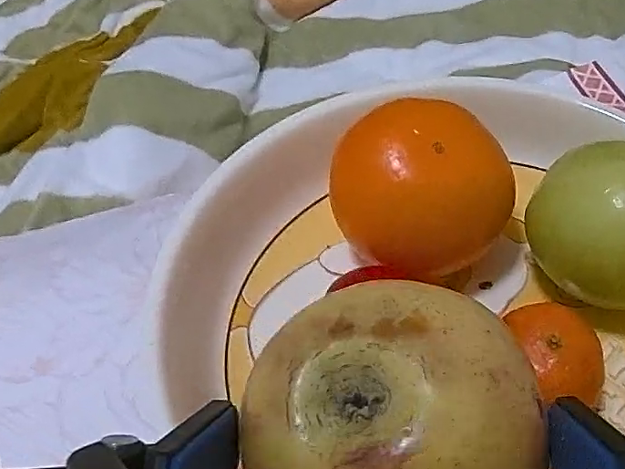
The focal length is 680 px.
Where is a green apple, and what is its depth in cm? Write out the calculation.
Location: (612, 212)
Endpoints: (593, 305), (624, 141)
Span in pixels = sqrt((624 - 593)**2 + (305 - 141)**2) = 167 px
Physical span ~ 5.1 cm
Depth = focal length * physical span / span in pixels = 680 * 5.1 / 167 = 20.8 cm
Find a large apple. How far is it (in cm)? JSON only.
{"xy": [394, 451], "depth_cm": 12.2}
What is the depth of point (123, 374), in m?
0.21
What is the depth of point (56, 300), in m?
0.23
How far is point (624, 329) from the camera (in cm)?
21.5
